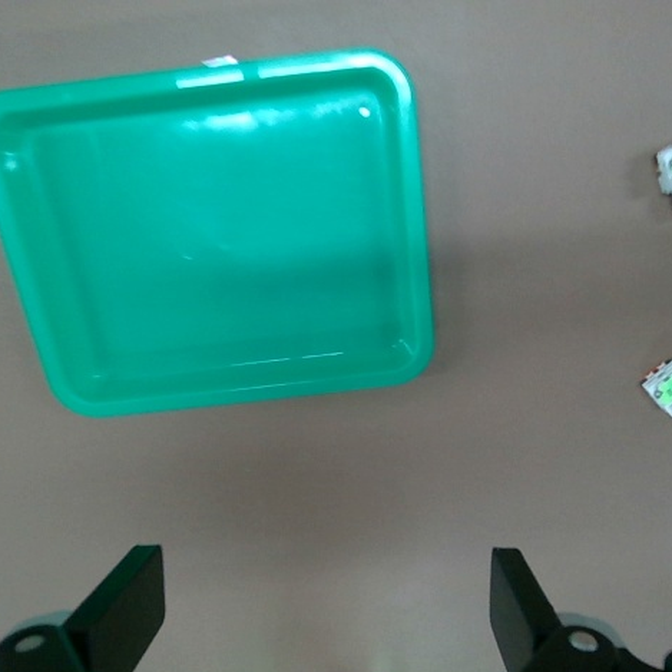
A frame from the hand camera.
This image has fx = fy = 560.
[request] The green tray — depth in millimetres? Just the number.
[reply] 461
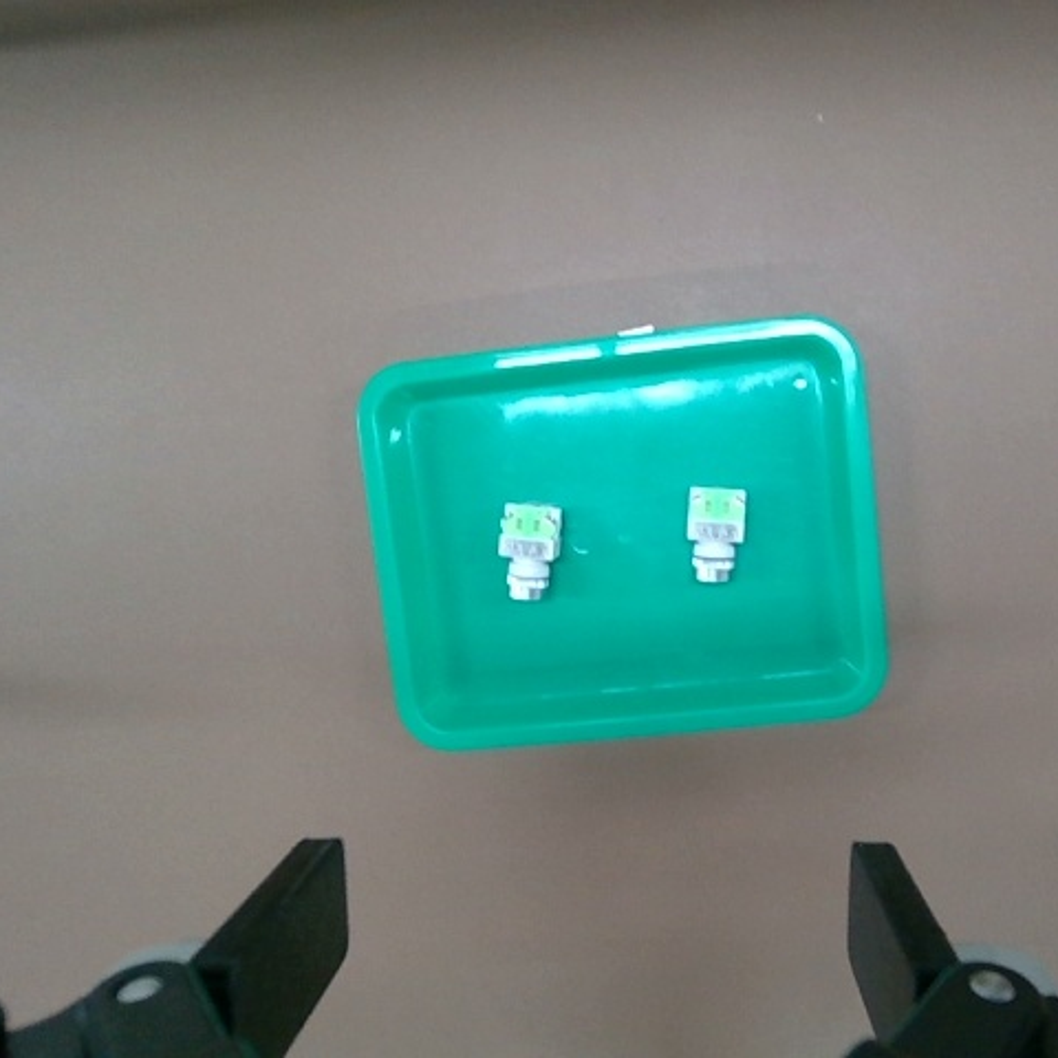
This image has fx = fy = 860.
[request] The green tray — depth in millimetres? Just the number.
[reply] 585
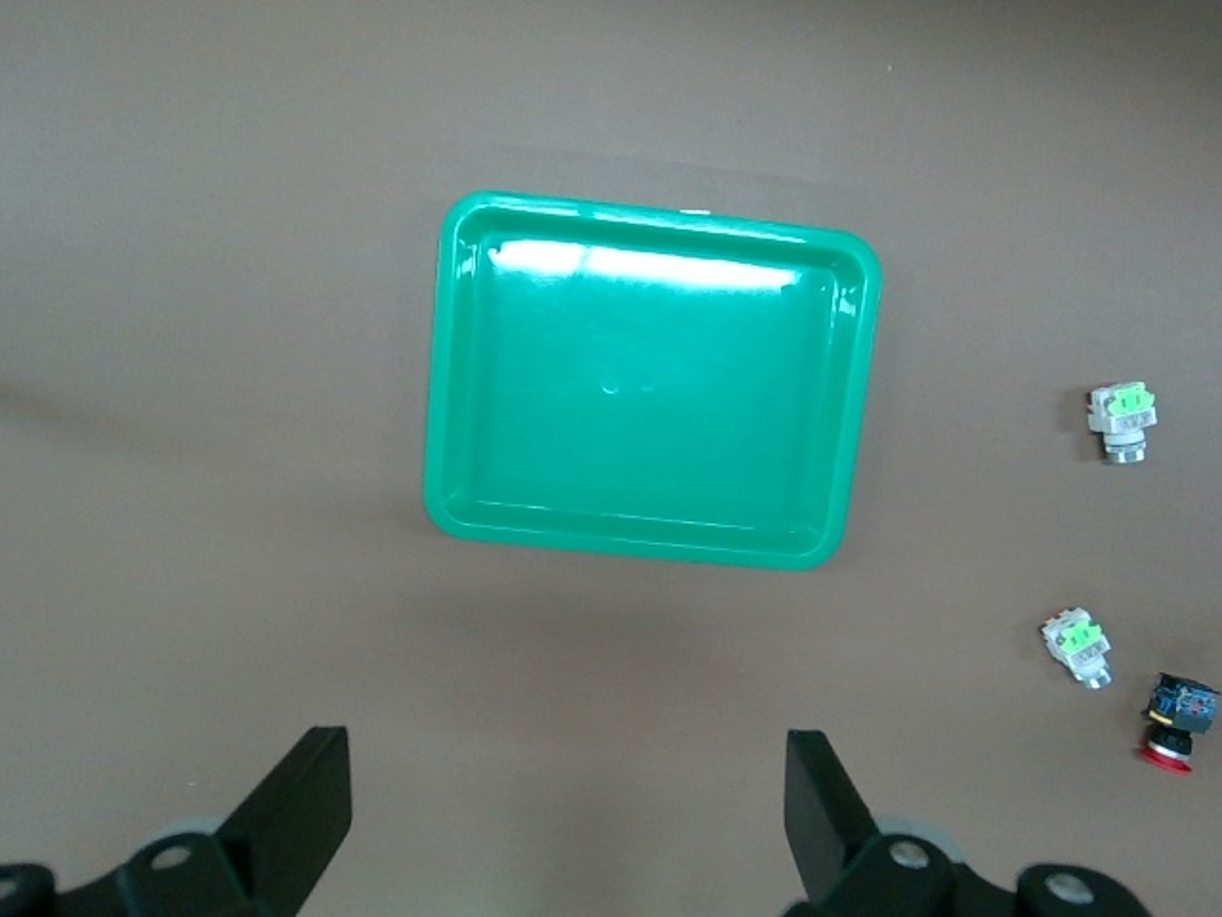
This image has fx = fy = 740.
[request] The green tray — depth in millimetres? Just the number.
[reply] 594
